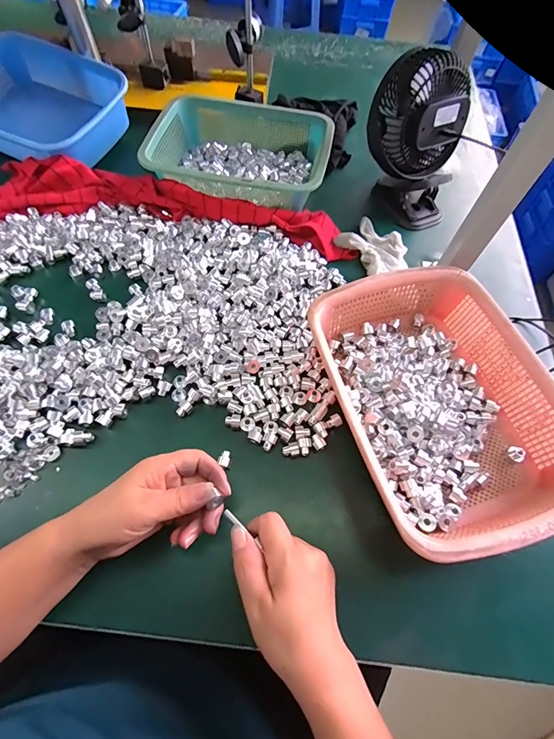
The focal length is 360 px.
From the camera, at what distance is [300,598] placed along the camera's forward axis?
266 mm

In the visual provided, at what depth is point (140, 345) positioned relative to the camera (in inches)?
16.93

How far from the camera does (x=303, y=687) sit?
250mm

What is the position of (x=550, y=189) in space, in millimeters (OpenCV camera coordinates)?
(971, -642, 1295)

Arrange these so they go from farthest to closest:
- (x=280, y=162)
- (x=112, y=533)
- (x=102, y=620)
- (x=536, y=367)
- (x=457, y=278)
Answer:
1. (x=280, y=162)
2. (x=457, y=278)
3. (x=536, y=367)
4. (x=102, y=620)
5. (x=112, y=533)

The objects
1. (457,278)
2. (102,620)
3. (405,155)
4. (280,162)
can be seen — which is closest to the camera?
(102,620)

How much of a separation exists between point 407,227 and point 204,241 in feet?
1.057

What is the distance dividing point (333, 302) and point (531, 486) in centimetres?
28.9

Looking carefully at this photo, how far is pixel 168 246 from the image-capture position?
52.3cm

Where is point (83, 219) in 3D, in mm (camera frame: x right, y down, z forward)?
(-282, -219, 532)

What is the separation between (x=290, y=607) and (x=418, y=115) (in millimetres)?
572

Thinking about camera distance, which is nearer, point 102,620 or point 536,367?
point 102,620

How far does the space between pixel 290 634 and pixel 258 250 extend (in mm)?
443

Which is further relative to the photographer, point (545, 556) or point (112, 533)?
point (545, 556)

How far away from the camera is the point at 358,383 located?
41.4cm

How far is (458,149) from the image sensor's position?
66.1 cm

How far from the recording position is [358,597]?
0.356 metres

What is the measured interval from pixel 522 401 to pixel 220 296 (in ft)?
1.265

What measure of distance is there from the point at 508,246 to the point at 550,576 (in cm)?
45.3

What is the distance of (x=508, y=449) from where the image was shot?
40.0cm

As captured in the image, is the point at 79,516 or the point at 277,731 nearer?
the point at 79,516

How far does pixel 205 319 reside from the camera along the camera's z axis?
0.457 metres

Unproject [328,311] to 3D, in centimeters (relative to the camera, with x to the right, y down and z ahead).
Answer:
(6.0, -6.7, 42.3)
